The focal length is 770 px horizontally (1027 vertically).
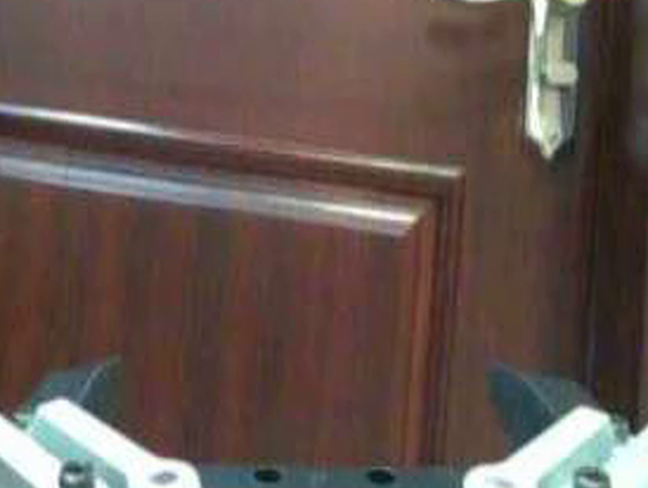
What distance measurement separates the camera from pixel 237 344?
651 mm

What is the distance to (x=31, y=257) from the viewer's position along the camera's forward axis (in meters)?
0.637

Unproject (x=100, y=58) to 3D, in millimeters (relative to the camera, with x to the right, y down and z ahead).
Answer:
(-193, -120, 637)

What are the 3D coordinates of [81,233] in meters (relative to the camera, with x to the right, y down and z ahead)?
(-0.207, -0.007, 0.640)

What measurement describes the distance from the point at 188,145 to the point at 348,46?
0.151 meters

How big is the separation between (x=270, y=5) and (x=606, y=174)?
299mm

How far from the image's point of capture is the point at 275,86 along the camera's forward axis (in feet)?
2.123

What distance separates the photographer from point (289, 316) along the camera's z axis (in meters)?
0.653

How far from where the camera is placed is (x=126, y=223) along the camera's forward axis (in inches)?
25.28

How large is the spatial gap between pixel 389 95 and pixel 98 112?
249 mm

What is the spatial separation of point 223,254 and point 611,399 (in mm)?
318

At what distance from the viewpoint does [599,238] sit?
0.657 metres

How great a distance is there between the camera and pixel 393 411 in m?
0.661

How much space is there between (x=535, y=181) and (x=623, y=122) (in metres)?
0.078

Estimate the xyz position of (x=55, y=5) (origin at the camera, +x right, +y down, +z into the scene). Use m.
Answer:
(-0.232, -0.153, 0.633)

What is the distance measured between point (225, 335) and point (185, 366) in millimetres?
39

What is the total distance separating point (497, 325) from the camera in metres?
0.664

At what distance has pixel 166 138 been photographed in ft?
2.108
